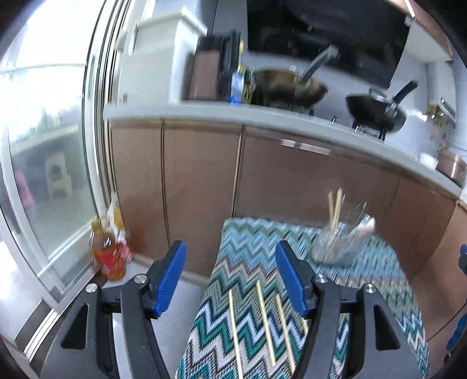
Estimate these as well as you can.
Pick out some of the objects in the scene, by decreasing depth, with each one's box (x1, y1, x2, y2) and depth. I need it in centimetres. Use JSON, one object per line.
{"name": "plastic oil bottle", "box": [90, 220, 126, 280], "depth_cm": 63.5}
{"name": "frying pan", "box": [253, 45, 339, 107], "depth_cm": 54.2}
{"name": "black brown kitchen appliance", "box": [188, 30, 240, 101], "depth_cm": 42.9}
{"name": "wooden chopstick", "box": [332, 188, 342, 233], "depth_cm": 39.4}
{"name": "clear utensil holder", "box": [311, 204, 372, 266], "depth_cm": 37.0}

